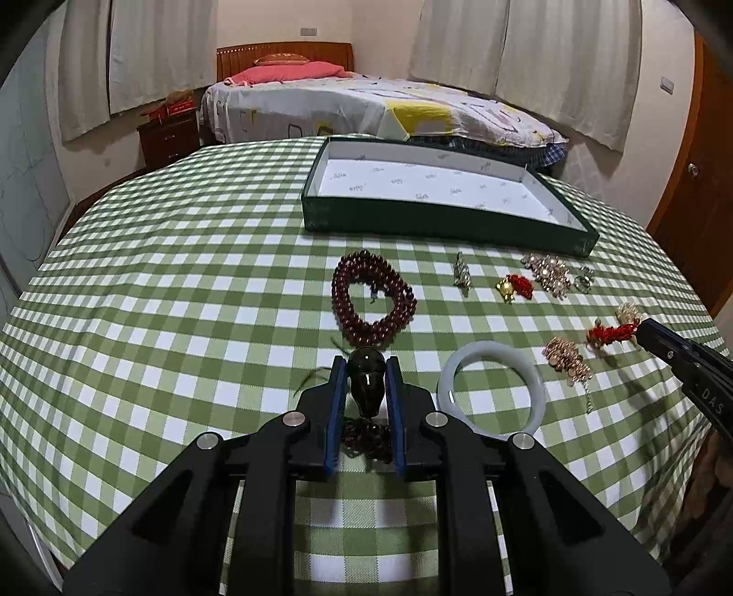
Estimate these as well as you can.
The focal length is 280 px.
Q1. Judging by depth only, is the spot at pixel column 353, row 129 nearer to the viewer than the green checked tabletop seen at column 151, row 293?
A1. no

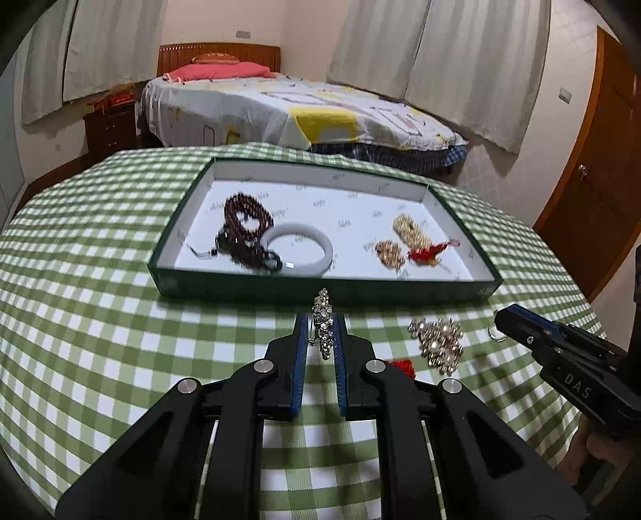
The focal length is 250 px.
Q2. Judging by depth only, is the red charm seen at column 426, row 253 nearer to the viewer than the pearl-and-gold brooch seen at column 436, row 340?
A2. no

